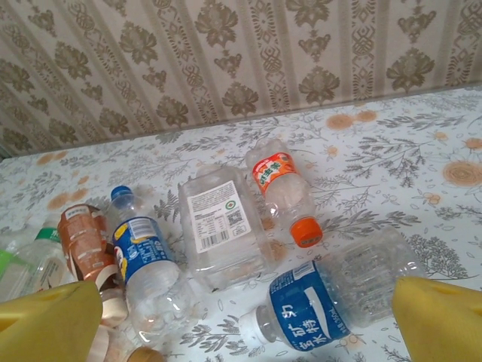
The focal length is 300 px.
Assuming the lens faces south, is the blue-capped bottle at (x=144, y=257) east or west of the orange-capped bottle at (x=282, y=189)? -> east
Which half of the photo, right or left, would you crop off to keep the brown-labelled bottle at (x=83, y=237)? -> right
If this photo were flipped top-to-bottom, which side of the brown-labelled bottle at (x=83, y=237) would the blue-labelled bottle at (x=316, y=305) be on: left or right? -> right
